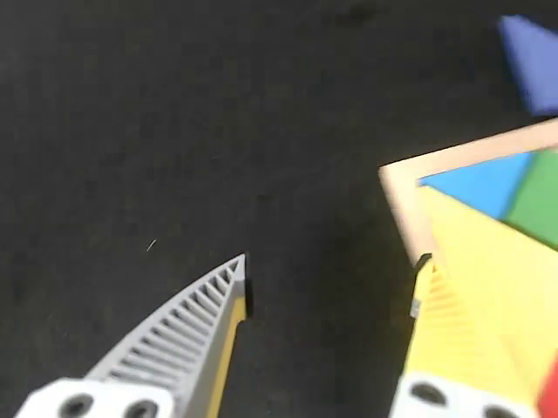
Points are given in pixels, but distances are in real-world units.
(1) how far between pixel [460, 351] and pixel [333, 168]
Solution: around 4.1 in
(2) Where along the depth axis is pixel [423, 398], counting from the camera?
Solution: around 3.0 in
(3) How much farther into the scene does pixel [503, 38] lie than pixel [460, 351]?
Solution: around 3.7 in
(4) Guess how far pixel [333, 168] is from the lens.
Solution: around 7.0 in
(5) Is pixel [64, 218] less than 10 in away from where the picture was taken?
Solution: yep
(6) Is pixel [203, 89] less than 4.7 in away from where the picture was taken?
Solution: nope
